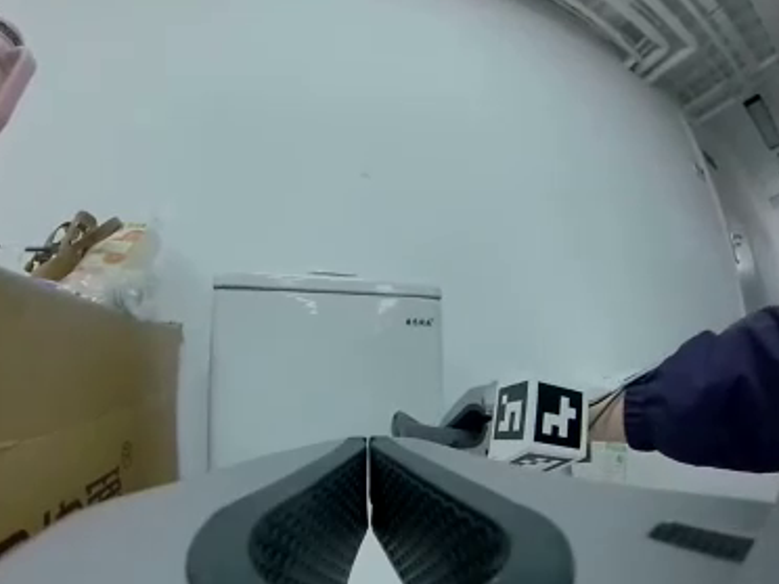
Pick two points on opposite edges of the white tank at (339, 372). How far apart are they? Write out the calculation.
Real span ≈ 34.3 cm
Edge pixels: (210, 372), (442, 372)
Apparent span = 442 − 210 = 232 px
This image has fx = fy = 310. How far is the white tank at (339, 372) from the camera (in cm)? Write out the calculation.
Distance from the camera = focal length × real span ÷ apparent span = 310 × 34.3 ÷ 232 = 45.8 cm
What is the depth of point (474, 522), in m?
0.062
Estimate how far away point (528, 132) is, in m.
1.013
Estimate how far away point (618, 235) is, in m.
1.047
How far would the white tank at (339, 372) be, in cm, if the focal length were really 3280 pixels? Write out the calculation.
Distance from the camera = focal length × real span ÷ apparent span = 3280 × 34.3 ÷ 232 = 484.9 cm
